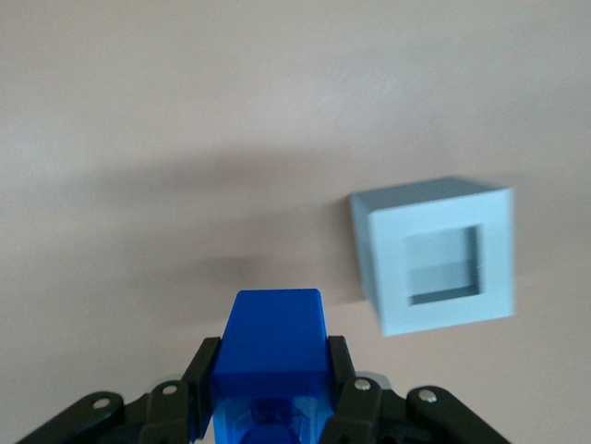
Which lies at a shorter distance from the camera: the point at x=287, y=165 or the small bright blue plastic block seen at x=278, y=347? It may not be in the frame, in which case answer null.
the small bright blue plastic block seen at x=278, y=347
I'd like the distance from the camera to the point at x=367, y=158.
30 cm
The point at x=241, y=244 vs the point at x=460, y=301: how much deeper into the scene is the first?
7 cm
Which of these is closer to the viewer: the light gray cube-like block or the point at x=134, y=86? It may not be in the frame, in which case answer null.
the light gray cube-like block
